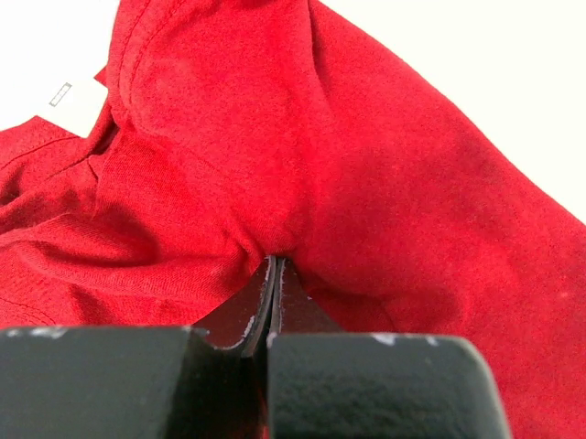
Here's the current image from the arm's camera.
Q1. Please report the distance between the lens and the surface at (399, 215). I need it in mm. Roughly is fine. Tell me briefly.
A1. 127 millimeters from the camera.

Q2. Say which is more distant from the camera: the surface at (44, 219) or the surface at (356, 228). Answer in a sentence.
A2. I think the surface at (44, 219).

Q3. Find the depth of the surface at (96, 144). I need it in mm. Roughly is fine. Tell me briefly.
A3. 148 millimeters.

